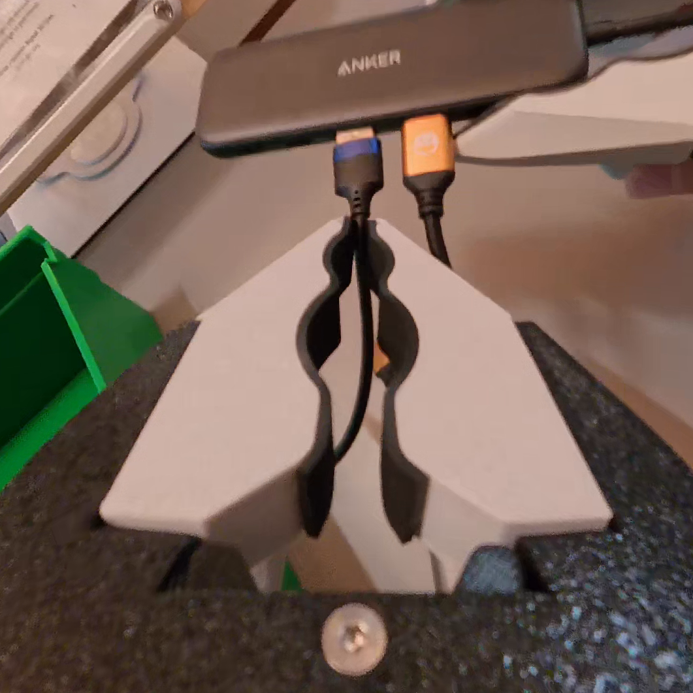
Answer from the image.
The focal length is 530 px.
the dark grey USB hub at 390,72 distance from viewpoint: 146 millimetres.
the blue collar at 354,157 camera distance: 147 millimetres.
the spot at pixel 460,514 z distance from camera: 69 millimetres.
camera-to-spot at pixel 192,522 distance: 68 millimetres.
